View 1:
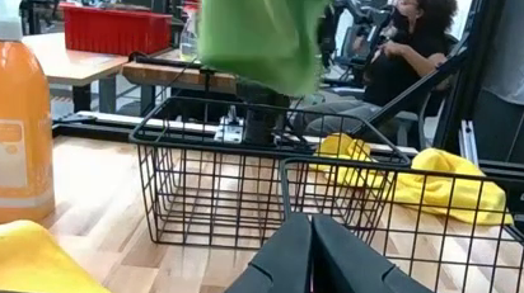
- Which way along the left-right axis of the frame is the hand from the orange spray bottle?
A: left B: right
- B
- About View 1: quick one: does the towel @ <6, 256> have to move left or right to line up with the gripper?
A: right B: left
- A
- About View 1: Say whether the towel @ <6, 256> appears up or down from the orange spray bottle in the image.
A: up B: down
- B
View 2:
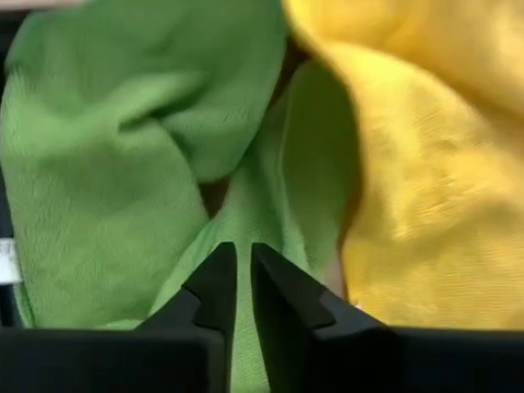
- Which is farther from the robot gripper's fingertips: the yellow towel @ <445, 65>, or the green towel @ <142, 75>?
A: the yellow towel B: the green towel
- A
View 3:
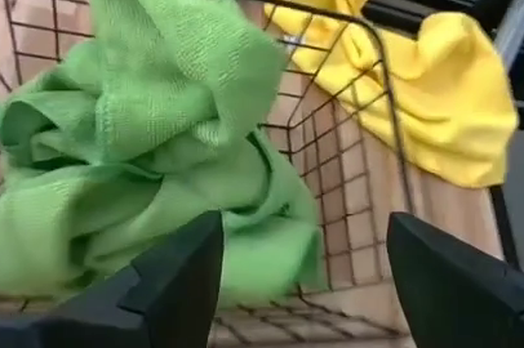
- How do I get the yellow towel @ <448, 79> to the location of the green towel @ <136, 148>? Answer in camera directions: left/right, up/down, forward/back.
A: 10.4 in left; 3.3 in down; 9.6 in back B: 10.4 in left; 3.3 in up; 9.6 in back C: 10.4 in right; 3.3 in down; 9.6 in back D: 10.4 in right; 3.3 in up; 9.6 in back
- A
